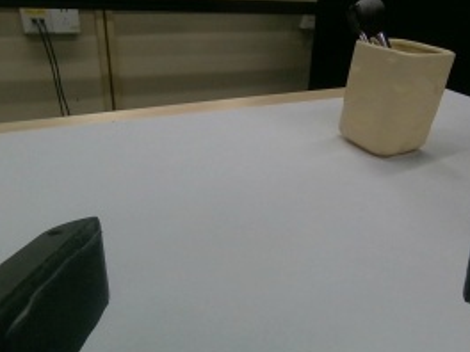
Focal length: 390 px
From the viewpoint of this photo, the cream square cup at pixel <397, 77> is 37 centimeters away.
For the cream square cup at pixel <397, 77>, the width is 9 centimeters.
